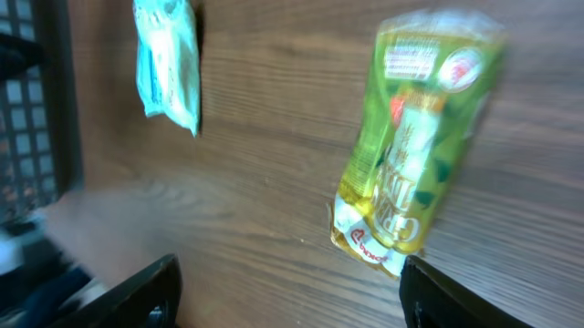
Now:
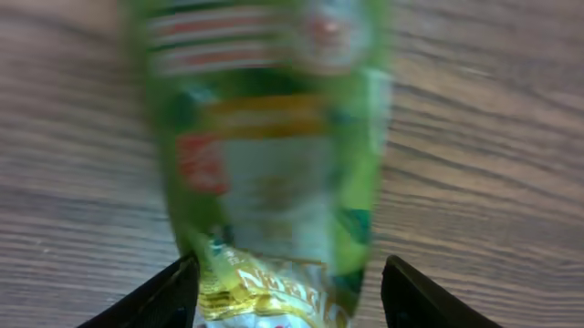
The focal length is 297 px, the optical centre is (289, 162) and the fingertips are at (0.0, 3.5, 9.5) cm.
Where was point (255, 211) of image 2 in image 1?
[400, 142]
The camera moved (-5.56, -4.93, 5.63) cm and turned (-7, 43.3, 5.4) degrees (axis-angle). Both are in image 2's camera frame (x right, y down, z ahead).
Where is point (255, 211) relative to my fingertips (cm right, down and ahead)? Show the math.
In image 1: (400, 142)
Lens distortion: small
With the camera's turn undone = (400, 142) rotated by (7, -43.3, -5.4) degrees = (160, 103)
Parallax in y = 103 - 211 = -108 px
Pixels from centre = 103 - 162 = -59 px
Depth = (focal length * move down - pixels from centre * move ahead) / parallax = (297 * (-4.93) - (-59) * 5.63) / (-108) = (-1464.21 - (-332.17)) / (-108) = -1132.04 / (-108) = 10.5 cm
Right of the camera = (x - centre x) * depth / focal length = (255 - 289) * 10.5 / 297 = -1.2 cm
Down from the camera = (y - centre y) * depth / focal length = (211 - 162) * 10.5 / 297 = 1.7 cm
Offset = (right, down, depth) - fingertips = (-1.2, 1.7, 10.5) - (0.0, 3.5, 9.5) = (-1.2, -1.8, 1.0) cm
If I closed now, would that point be between the fingertips? no
